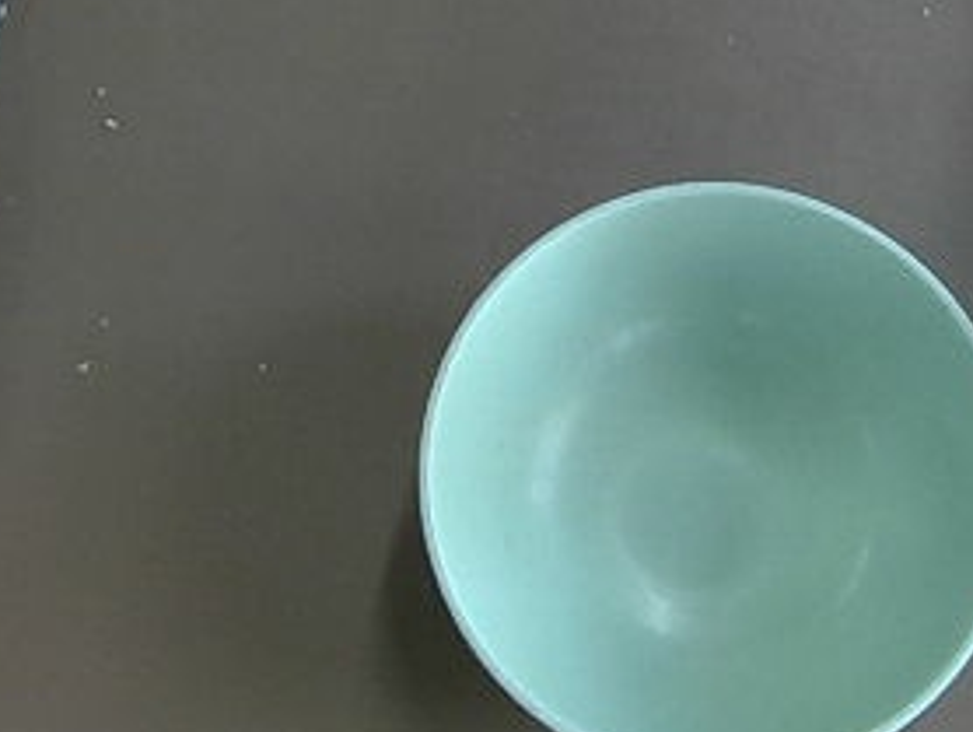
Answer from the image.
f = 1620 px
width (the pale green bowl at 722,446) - 13 centimeters
